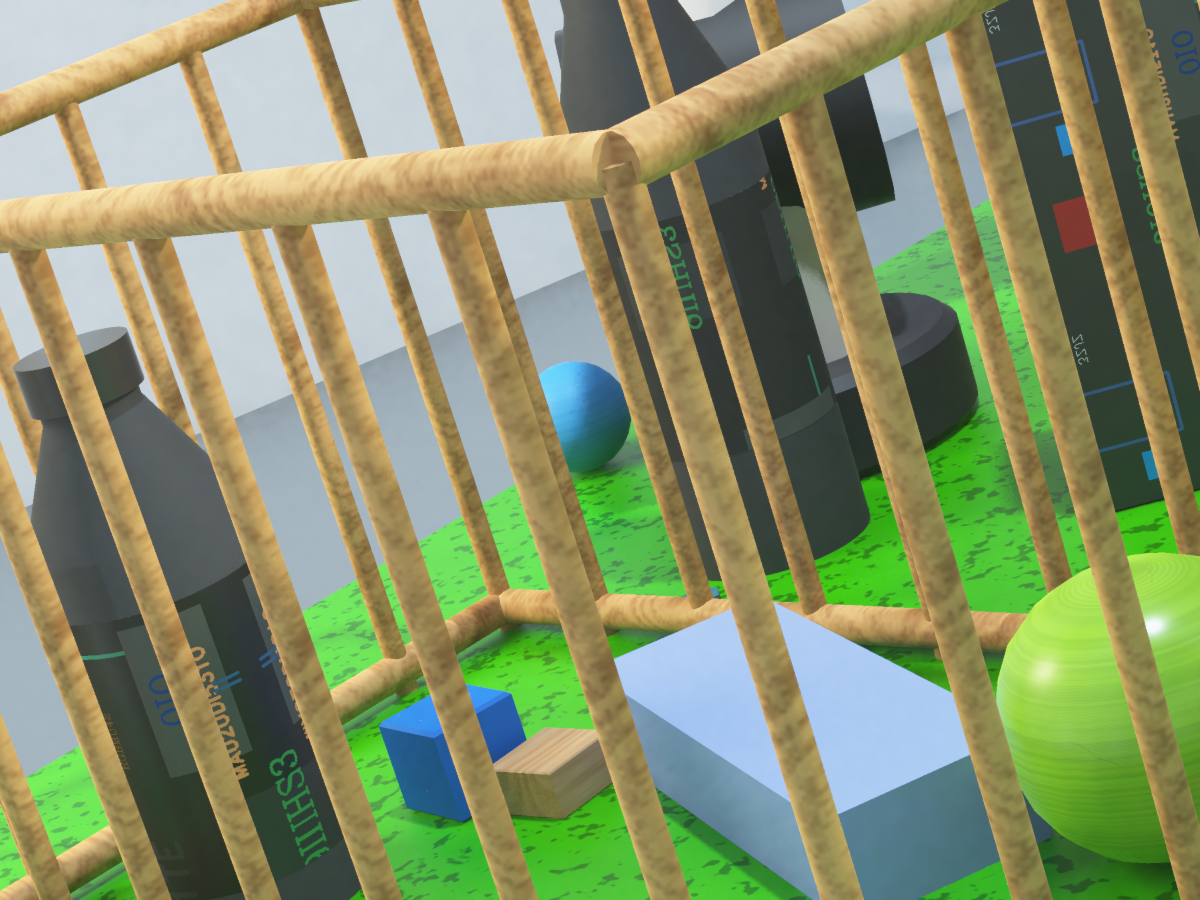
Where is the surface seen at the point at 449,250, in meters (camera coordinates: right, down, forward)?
(-0.026, -0.034, 0.525)

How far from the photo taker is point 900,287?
47.50 inches

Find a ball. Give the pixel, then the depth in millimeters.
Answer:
[586, 413], 1070 millimeters

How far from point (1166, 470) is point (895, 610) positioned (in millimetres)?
114

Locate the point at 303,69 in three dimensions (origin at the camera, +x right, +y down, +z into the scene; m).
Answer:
(-0.397, -0.509, 4.065)

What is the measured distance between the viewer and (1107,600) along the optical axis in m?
0.58

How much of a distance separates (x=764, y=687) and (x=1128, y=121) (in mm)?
383

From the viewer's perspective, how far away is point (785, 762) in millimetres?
518

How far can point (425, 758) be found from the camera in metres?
0.81

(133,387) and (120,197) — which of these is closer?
(120,197)

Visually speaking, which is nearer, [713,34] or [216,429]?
[216,429]

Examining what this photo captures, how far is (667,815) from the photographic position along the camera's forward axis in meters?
0.77

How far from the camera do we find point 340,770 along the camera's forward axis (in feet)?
2.03

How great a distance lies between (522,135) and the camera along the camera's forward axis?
4226mm

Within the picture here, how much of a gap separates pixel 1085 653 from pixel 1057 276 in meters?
0.25

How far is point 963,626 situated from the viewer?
544mm

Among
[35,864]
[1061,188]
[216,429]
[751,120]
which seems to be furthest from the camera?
[1061,188]

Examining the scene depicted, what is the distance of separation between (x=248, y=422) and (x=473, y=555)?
3.02m
